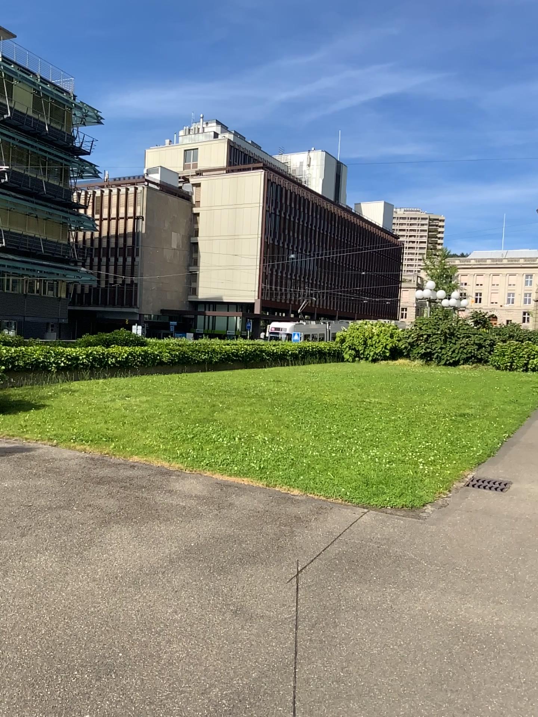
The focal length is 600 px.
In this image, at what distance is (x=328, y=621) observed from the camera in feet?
10.0

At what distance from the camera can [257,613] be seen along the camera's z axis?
3.08 meters

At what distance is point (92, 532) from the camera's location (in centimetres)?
413

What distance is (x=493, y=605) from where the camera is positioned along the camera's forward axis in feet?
10.8

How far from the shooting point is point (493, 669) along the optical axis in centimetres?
266

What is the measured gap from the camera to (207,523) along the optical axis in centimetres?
446

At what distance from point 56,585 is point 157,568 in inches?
23.0

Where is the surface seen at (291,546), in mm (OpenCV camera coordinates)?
(159, 1319, 4023)

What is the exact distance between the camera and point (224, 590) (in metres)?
3.33

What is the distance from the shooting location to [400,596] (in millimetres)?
3355

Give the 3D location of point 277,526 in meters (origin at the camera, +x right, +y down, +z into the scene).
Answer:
(0.07, 1.30, 4.42)

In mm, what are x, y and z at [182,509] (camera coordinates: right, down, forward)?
(-686, 1274, 4773)

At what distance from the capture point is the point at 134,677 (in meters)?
2.50

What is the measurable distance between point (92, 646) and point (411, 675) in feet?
4.70
